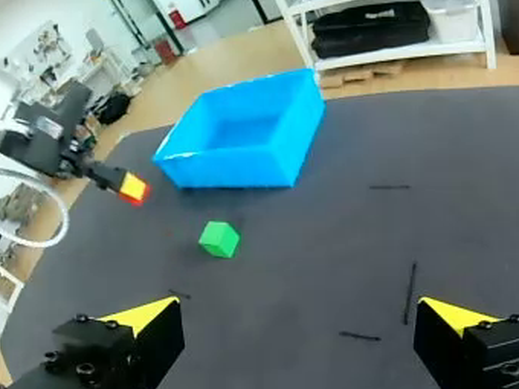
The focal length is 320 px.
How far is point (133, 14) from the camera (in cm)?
347.3
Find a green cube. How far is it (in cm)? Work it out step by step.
Pixel: (217, 237)
Edges: (202, 230), (238, 248)
Size in the image = sqrt((238 - 202)^2 + (248 - 230)^2) = 40 px
True size: about 4.7 cm
Distance from the camera = focal length * true size / size in the image = 320 * 4.7 / 40 = 37.6 cm
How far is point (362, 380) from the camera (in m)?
0.225
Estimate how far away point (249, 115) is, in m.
0.537
